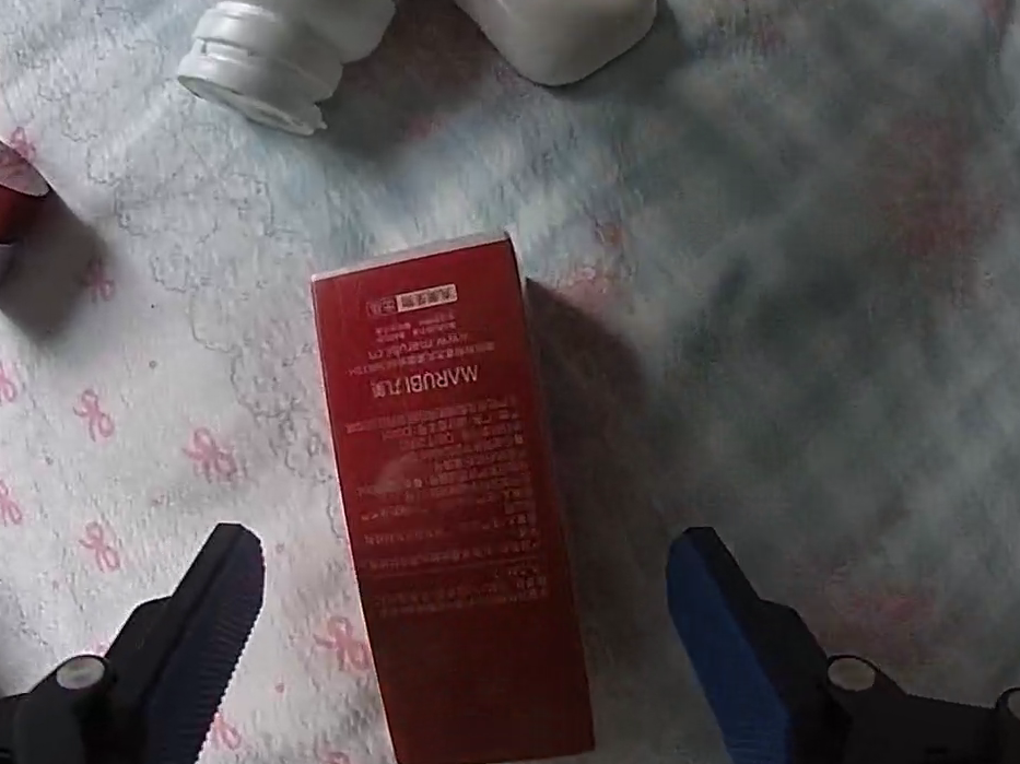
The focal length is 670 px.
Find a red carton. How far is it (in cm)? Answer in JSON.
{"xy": [460, 537], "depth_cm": 12.1}
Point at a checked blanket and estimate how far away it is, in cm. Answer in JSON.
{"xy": [898, 165], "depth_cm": 14.5}
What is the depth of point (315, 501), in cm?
16.4
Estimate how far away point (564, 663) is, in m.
0.117
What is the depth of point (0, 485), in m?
0.172
